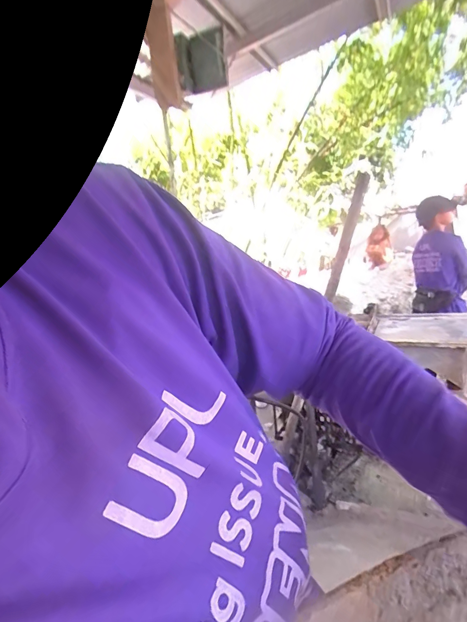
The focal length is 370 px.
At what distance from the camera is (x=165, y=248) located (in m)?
0.223

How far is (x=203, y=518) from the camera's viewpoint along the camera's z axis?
7.31 inches

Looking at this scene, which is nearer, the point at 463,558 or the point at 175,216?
the point at 175,216

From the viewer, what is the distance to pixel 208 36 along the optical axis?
1206mm

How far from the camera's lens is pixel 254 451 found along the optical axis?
0.230m

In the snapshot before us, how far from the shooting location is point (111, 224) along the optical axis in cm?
20.3

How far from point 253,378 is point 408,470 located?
126 millimetres

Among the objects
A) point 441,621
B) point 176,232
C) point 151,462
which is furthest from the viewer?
point 441,621

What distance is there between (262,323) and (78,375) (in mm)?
139

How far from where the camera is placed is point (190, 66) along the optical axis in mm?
1270

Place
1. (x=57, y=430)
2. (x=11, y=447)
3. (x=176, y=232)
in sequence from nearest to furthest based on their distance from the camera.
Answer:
1. (x=11, y=447)
2. (x=57, y=430)
3. (x=176, y=232)

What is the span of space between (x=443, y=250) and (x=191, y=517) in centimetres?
273.9

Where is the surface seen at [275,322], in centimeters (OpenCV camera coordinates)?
(3.1, 0.9, 27.9)

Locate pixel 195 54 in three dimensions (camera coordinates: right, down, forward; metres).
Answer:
(-0.129, -0.868, 1.249)

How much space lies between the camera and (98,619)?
5.45 inches

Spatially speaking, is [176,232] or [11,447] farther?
[176,232]

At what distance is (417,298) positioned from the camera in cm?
249.2

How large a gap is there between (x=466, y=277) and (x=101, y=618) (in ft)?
9.546

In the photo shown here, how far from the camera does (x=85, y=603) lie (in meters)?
0.138

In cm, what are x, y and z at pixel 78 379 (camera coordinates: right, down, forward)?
(-7.0, 3.1, 16.7)

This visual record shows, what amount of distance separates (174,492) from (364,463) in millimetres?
2153

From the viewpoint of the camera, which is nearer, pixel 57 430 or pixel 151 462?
pixel 57 430

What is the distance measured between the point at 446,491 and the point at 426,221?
103.91 inches
